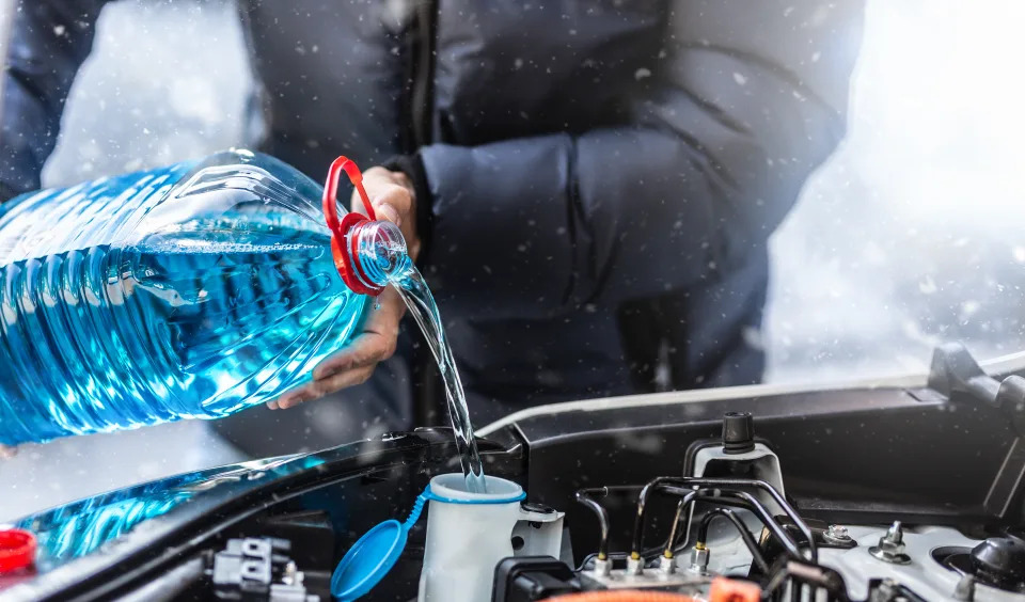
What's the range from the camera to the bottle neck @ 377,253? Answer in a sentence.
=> Seen from the camera, the bottle neck @ 377,253 lies at a depth of 69.8 centimetres.
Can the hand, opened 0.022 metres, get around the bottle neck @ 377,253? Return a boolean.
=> False
